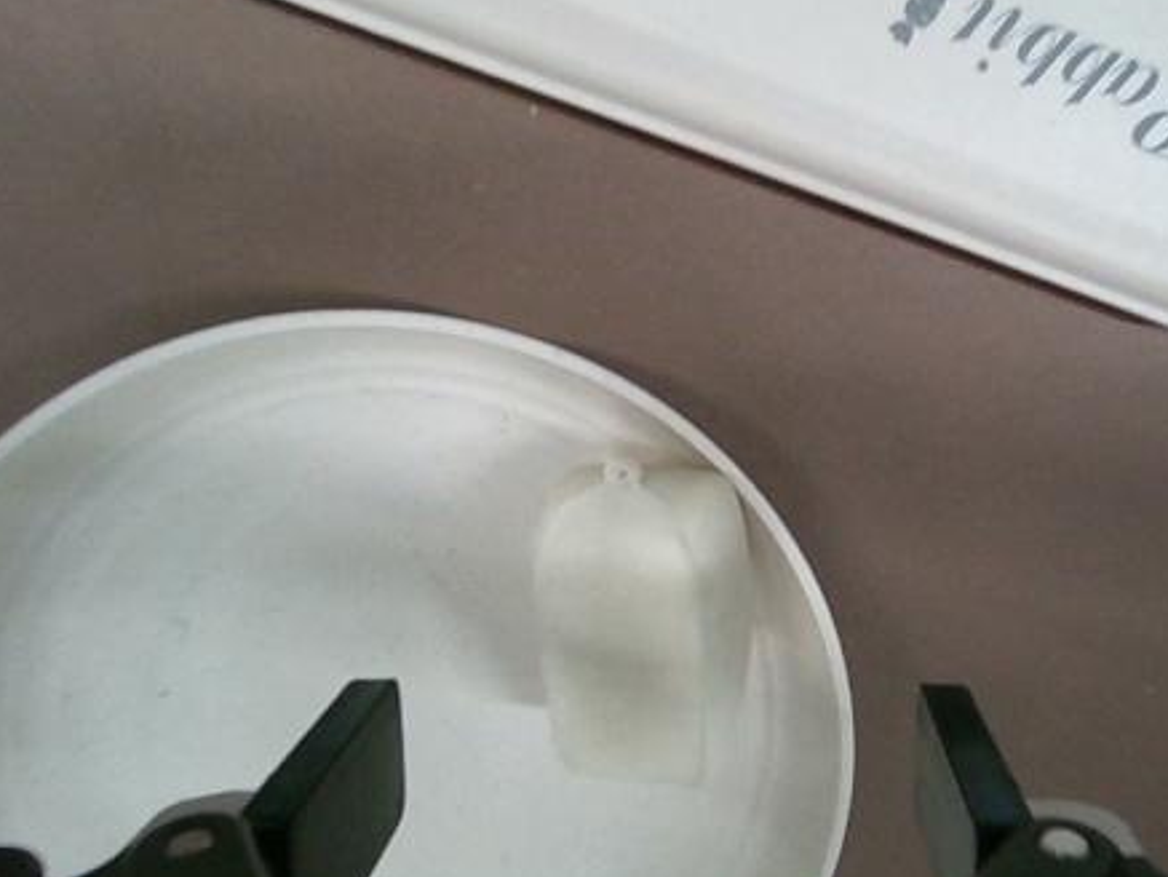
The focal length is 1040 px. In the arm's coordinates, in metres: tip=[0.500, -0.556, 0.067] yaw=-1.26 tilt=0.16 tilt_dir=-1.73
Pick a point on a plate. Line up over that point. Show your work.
Plate: at (180, 597)
Going straight down, the gripper lands at: (642, 664)
Offset right in the image ≈ -0.096 m
Offset up in the image ≈ 0.007 m
Image right, in the arm's axes = (cos(yaw), sin(yaw)) = (cos(-1.26), sin(-1.26)) = (0.306, -0.952)
Image up, in the arm's axes = (-sin(yaw), cos(yaw)) = (0.952, 0.306)
Move = offset right × image right + offset up × image up = -0.096 × (0.306, -0.952) + 0.007 × (0.952, 0.306) = (-0.023, 0.094) m
Goal = tip + move = (0.500, -0.556) + (-0.023, 0.094) = (0.477, -0.462) m
Distance to move = √((-0.023)² + 0.094²) = 0.097 m
Already lined up (within 0.02 m)? 0.097 ≥ 0.02, so no
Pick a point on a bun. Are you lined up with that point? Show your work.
Bun: at (642, 618)
Going straight down, the gripper lands at: (642, 664)
Offset right in the image ≈ 0.001 m
Offset up in the image ≈ 0.009 m
Image right, in the arm's axes = (cos(yaw), sin(yaw)) = (cos(-1.26), sin(-1.26)) = (0.306, -0.952)
Image up, in the arm's axes = (-sin(yaw), cos(yaw)) = (0.952, 0.306)
Move = offset right × image right + offset up × image up = 0.001 × (0.306, -0.952) + 0.009 × (0.952, 0.306) = (0.009, 0.002) m
Goal = tip + move = (0.500, -0.556) + (0.009, 0.002) = (0.509, -0.554) m
Distance to move = √(0.009² + 0.002²) = 0.009 m
Lined up (within 0.02 m)? 0.009 < 0.02, so yes
